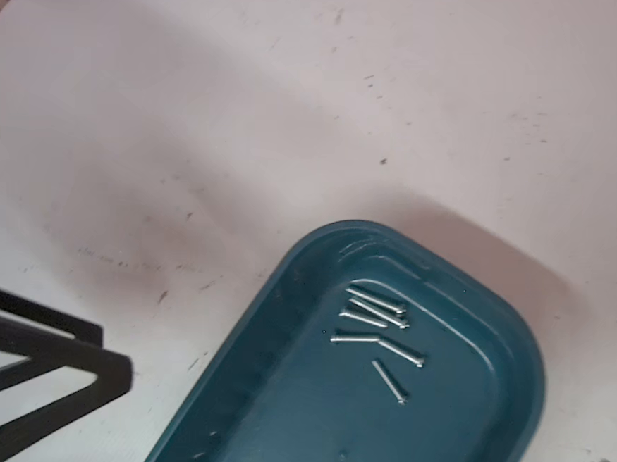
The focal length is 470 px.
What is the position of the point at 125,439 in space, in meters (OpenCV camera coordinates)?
(-0.126, 0.138, 0.340)

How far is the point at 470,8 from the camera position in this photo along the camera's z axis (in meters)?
0.39

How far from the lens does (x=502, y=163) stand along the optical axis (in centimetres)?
33.6

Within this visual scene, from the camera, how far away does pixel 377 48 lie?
39.9cm

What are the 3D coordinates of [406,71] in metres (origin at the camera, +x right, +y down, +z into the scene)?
(0.080, -0.116, 0.384)

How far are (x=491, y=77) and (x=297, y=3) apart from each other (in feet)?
0.59

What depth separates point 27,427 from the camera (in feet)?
0.65

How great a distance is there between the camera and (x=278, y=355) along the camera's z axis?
0.32 meters

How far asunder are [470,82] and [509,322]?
198 millimetres

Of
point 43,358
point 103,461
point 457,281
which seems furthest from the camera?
point 103,461

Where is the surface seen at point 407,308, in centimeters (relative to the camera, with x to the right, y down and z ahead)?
(6.9, 5.0, 31.7)

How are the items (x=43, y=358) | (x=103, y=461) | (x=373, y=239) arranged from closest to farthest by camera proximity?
1. (x=43, y=358)
2. (x=373, y=239)
3. (x=103, y=461)

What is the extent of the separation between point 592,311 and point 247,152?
277 mm

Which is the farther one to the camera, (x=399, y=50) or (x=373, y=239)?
(x=399, y=50)

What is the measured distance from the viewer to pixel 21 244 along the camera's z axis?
1.379ft

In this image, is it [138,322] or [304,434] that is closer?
[304,434]

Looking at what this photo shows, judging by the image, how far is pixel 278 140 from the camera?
0.39m

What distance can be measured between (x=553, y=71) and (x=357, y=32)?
15.9 centimetres

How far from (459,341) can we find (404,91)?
188 millimetres

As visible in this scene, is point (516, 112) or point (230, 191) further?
point (230, 191)

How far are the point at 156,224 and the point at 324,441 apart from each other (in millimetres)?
205

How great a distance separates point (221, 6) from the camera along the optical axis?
45.6 centimetres

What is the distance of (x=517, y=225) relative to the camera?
0.32 meters
